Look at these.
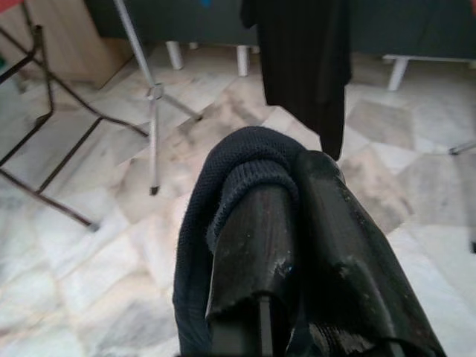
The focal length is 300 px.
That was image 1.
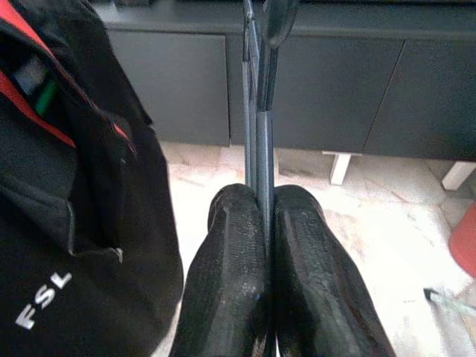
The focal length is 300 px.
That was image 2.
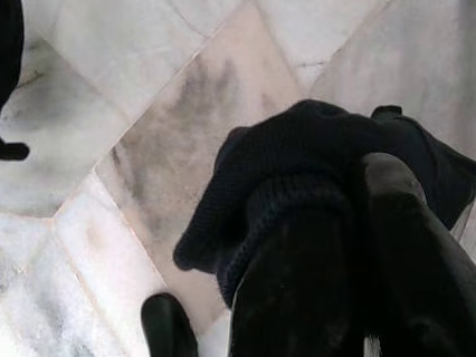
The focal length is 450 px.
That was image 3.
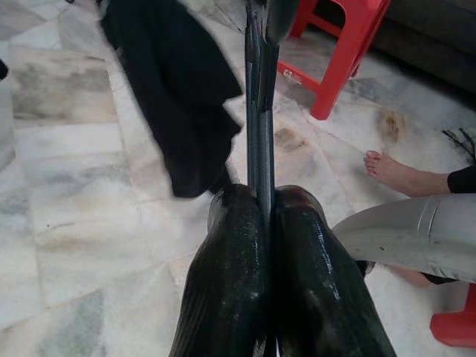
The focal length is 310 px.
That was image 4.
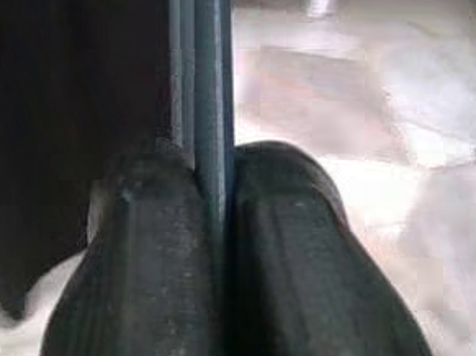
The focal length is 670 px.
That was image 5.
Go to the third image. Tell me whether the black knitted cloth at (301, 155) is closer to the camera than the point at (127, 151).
Yes.
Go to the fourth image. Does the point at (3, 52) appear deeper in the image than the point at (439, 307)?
Yes.
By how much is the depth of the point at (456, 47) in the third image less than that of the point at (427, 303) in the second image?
179 millimetres.
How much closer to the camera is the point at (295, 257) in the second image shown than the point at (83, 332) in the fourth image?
661 millimetres.
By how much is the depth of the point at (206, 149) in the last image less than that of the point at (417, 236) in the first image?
852 millimetres.
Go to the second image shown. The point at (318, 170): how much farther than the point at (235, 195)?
986 millimetres.
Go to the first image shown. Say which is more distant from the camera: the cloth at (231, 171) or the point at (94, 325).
The point at (94, 325).
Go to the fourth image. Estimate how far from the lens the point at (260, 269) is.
64 millimetres.
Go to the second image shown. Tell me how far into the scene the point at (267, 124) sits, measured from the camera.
91 millimetres.
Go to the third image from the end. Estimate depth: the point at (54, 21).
790 millimetres.
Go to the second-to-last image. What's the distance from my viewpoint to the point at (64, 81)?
1023 millimetres.
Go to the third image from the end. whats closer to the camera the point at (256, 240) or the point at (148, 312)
The point at (256, 240).
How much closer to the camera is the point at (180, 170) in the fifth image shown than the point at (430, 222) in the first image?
882 millimetres.
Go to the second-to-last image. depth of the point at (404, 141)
1137 millimetres.
